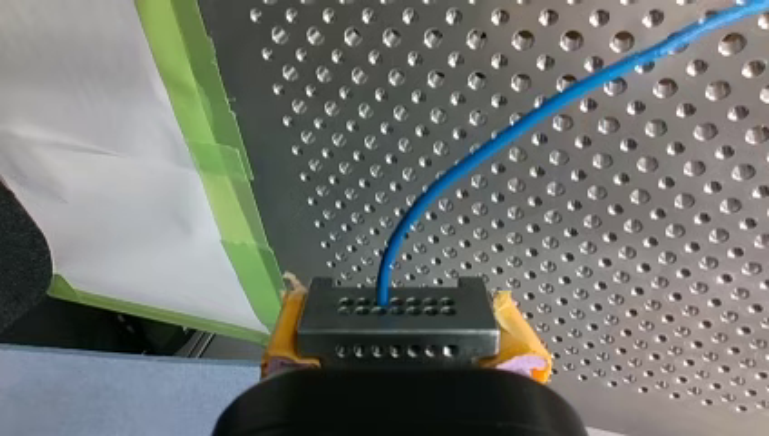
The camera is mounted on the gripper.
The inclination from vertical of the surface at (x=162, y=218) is 84°.
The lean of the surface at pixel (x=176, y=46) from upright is 89°.
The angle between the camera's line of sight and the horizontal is 43°.
